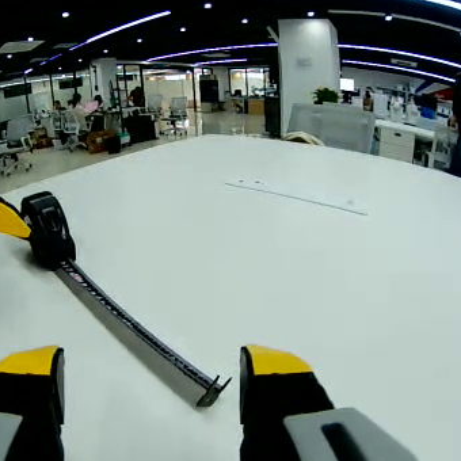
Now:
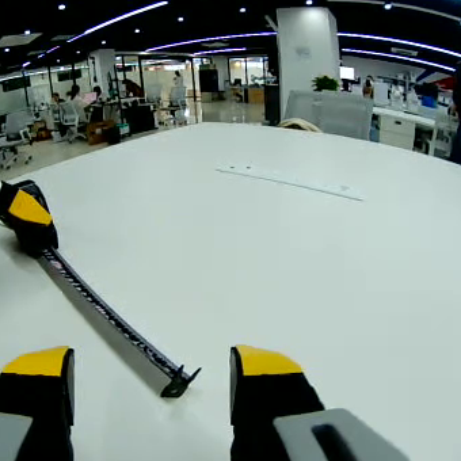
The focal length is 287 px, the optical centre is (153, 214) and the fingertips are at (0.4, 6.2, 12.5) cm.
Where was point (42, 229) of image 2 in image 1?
[48, 241]
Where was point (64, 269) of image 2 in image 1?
[84, 282]
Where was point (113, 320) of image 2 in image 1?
[139, 332]
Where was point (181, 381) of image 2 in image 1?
[214, 391]
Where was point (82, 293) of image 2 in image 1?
[105, 306]
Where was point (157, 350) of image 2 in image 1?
[187, 361]
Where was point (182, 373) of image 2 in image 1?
[216, 384]
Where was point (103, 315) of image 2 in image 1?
[129, 327]
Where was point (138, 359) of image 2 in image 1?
[166, 370]
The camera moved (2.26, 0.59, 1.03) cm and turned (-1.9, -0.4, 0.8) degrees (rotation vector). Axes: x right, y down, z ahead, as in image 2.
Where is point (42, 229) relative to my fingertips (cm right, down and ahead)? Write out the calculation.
Same point in image 1: (48, 241)
Lens distortion: small
Corrected for the turn = (48, 241) rotated by (1.9, 0.4, -0.8) degrees = (51, 233)
Disparity in x = 51 − 42 = 9 px, too small to triangulate
Depth ≈ 32.8 cm
Right of the camera ≈ -13.3 cm
Down from the camera ≈ 1.8 cm
From the fingertips = (right, down, depth) − fingertips = (-13.3, 1.8, 32.8) − (0.4, 6.2, 12.5) = (-13.7, -4.4, 20.3) cm
Is that point where the fingertips would close? no
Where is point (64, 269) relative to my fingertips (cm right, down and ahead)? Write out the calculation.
Same point in image 1: (84, 282)
Lens distortion: too large to triangulate
Depth ≈ 29.5 cm
Right of the camera ≈ -9.5 cm
Down from the camera ≈ 5.9 cm
From the fingertips = (right, down, depth) − fingertips = (-9.5, 5.9, 29.5) − (0.4, 6.2, 12.5) = (-9.9, -0.3, 17.0) cm
Is that point where the fingertips would close? no
